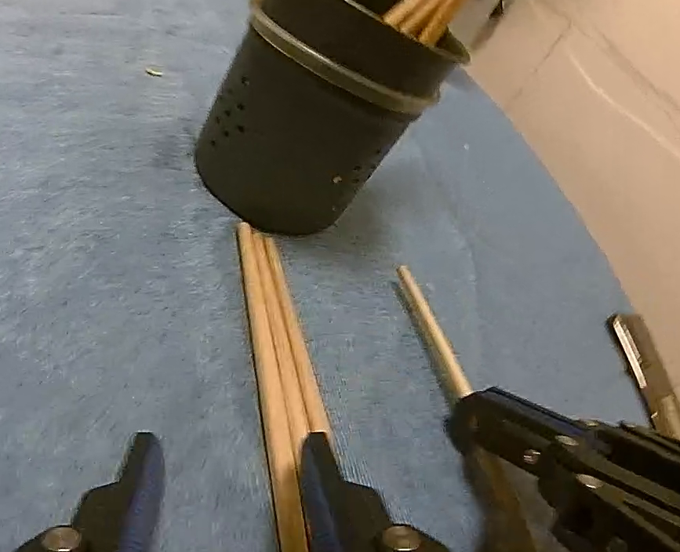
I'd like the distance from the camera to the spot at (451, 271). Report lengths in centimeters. around 25.3 centimeters
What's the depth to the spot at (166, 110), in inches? around 8.6 inches
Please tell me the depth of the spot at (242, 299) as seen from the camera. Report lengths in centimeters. around 17.1 centimeters
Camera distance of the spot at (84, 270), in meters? around 0.143 meters
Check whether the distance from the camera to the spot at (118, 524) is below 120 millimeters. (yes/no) yes
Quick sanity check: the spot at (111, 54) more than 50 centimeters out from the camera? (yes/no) no
